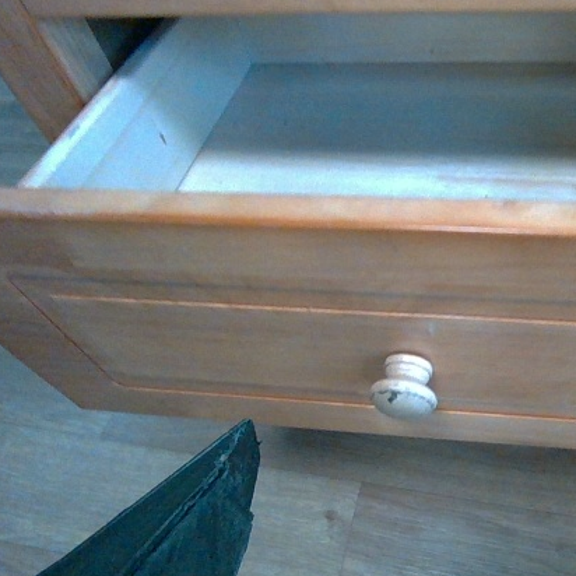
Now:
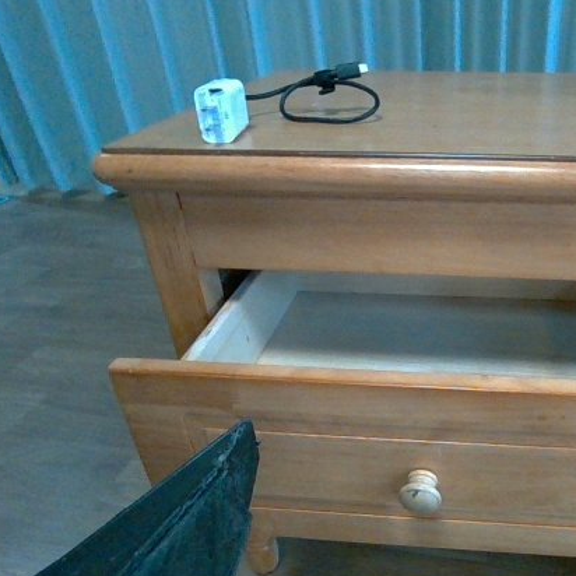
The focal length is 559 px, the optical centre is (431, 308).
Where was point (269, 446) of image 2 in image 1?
[163, 322]
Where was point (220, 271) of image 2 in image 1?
[89, 25]
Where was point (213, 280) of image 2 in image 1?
[81, 41]
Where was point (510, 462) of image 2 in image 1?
[553, 344]
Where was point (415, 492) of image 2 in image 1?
[393, 395]
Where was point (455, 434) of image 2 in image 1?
[455, 304]
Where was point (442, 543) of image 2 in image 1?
[447, 435]
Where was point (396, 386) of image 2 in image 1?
[337, 227]
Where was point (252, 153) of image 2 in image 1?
out of view
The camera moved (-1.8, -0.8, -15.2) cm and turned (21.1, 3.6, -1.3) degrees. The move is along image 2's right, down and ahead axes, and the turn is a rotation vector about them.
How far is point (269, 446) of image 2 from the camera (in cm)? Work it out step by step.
Match in image 1: (163, 322)
Lens distortion: small
With the camera's turn undone = (163, 322) rotated by (-21.1, -3.6, 1.3) degrees = (91, 537)
Parallax in x = 91 - 269 = -178 px
Pixels from centre = 91 - 431 = -340 px
Depth = (focal length * move right - pixels from centre * move ahead) / parallax = (559 * (-1.8) - (-340) * (-15.2)) / (-178) = (-1006.2 - 5168) / (-178) = -6174.2 / (-178) = 34.7 cm
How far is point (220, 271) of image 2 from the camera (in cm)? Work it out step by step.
Match in image 1: (89, 25)
Lens distortion: small
With the camera's turn undone = (89, 25) rotated by (-21.1, -3.6, 1.3) degrees = (83, 239)
Parallax in x = 83 - 220 = -137 px
Pixels from centre = 83 - 431 = -348 px
Depth = (focal length * move right - pixels from centre * move ahead) / parallax = (559 * (-1.8) - (-348) * (-15.2)) / (-137) = (-1006.2 - 5289.6) / (-137) = -6295.8 / (-137) = 46.0 cm
